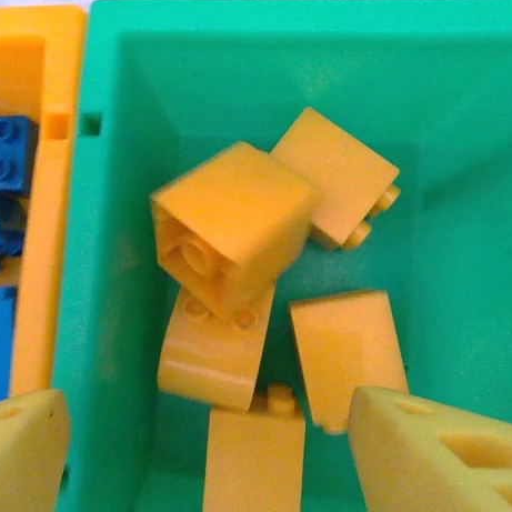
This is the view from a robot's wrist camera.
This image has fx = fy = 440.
Prompt: Pushed sideways the short way to the frame's border, which border does the yellow-orange container at (61, 146) hit, right or left?
Response: Left

Prompt: Would the green container at (117, 201) be cut away before the middle if you cropped the photo bit by bit from its right side?
Response: No

